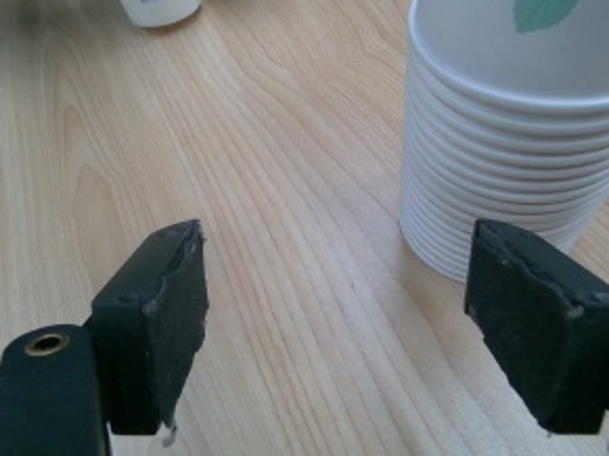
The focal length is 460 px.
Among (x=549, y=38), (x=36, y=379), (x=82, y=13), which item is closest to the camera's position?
(x=36, y=379)

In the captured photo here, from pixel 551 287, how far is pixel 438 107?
6.9 centimetres

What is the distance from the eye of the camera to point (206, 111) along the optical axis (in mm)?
265

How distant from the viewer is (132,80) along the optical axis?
0.959 feet

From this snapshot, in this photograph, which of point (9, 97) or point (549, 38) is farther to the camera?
point (9, 97)

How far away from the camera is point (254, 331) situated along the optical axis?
18.7 cm

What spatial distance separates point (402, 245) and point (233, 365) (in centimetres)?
8.7

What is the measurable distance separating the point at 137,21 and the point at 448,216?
268mm

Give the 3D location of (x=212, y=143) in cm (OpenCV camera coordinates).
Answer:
(-5.1, -4.7, 25.1)

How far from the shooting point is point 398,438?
6.20 inches

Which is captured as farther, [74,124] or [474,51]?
[74,124]

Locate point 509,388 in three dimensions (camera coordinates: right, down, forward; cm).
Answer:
(7.3, 5.7, 16.1)

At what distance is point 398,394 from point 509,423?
38 mm

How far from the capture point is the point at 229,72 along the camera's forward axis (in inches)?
11.10

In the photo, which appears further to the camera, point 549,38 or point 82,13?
point 82,13

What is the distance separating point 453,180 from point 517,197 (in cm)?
1.9

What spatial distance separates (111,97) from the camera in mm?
286

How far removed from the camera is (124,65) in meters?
0.30

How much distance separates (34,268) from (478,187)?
0.21 meters

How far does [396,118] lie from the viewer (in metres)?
0.24

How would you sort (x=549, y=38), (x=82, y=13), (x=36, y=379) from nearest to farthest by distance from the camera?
(x=36, y=379) < (x=549, y=38) < (x=82, y=13)

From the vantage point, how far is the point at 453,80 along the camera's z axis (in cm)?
11.4

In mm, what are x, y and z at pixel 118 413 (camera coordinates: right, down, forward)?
(-29, 29, 70)
